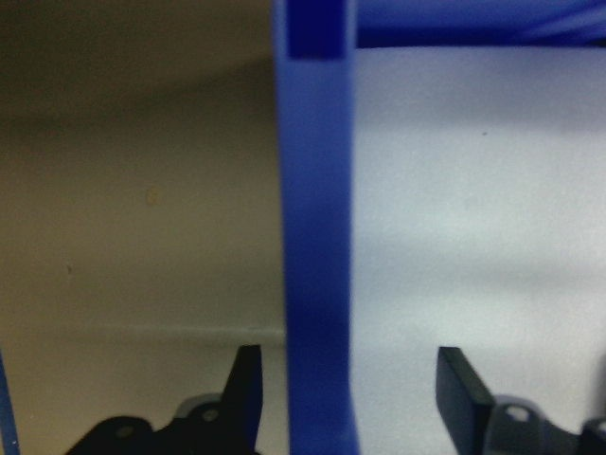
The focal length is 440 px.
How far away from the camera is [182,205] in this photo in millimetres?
209

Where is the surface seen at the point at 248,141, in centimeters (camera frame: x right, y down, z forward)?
(-2.7, -4.0, 20.1)

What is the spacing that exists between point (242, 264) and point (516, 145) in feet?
0.462

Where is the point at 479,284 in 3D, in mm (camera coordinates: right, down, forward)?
(85, 28, 217)

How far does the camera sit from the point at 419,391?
8.93 inches

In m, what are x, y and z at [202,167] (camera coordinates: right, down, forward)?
(-0.049, -0.028, 0.204)

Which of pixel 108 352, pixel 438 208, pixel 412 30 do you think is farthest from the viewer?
pixel 108 352

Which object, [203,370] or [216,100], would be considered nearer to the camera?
[216,100]

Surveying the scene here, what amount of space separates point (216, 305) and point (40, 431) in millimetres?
129

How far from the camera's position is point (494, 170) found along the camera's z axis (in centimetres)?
20.5

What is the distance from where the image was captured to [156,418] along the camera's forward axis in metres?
0.240

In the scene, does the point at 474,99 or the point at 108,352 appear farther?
the point at 108,352

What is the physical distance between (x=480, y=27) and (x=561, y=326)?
0.150 meters

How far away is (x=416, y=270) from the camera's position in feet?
0.700

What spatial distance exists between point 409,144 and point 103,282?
0.538 ft

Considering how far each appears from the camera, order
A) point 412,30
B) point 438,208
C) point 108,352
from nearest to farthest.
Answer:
point 412,30 < point 438,208 < point 108,352

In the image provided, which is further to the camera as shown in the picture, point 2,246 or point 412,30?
point 2,246

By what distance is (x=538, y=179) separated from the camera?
0.206 meters

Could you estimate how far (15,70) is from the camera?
0.637ft

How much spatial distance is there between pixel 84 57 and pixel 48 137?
0.041 meters

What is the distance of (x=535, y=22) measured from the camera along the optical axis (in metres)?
0.182

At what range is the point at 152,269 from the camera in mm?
217

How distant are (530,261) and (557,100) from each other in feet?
0.249
